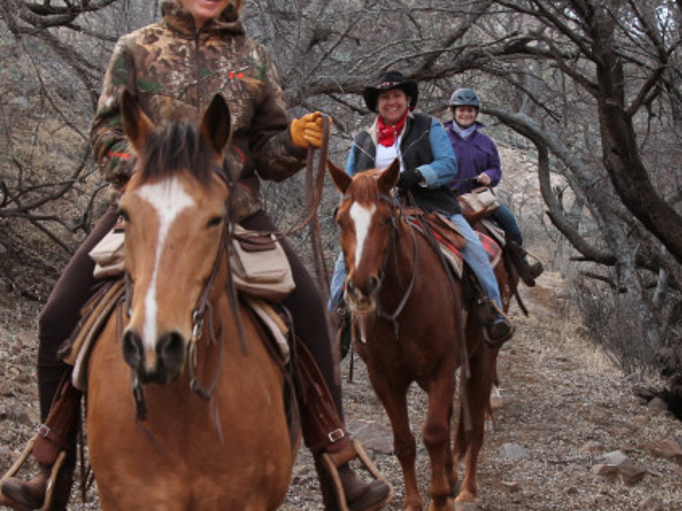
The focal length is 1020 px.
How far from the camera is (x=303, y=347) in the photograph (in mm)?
4163

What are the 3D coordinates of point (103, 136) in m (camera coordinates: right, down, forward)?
(-0.89, -0.45, 3.81)

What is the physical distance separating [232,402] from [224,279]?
41 cm

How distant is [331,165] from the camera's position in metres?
6.04

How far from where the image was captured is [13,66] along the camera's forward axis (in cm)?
1346

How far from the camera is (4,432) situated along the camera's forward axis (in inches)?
281

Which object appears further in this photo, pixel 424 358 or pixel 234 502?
pixel 424 358

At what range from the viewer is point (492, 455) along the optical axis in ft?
30.4

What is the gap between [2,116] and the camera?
11004 mm

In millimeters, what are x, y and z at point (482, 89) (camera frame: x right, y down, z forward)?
(2281, -2674, 16611)

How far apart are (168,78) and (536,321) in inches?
641

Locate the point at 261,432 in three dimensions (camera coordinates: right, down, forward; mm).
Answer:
(-271, 607, 3481)

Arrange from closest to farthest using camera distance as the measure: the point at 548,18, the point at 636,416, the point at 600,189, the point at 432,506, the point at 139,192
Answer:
1. the point at 139,192
2. the point at 432,506
3. the point at 548,18
4. the point at 636,416
5. the point at 600,189

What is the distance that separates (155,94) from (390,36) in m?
9.27

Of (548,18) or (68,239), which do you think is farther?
(68,239)

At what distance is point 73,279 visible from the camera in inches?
157

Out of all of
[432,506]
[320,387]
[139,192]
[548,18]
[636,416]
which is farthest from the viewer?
[636,416]

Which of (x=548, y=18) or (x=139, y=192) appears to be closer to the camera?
(x=139, y=192)

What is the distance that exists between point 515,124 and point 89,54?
564 centimetres

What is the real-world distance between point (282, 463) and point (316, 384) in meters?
0.59

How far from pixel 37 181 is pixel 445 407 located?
20.0ft

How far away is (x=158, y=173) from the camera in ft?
10.0

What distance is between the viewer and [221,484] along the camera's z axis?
3.35m
